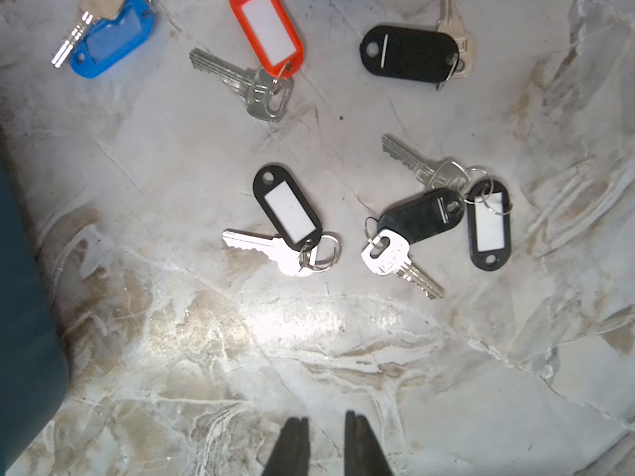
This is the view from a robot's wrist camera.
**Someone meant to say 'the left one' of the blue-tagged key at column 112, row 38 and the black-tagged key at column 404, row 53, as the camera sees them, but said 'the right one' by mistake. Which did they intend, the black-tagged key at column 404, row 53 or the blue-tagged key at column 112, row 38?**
The blue-tagged key

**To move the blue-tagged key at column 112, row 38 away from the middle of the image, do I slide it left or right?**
Left

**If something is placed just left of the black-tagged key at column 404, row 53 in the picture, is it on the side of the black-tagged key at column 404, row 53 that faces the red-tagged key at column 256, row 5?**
Yes

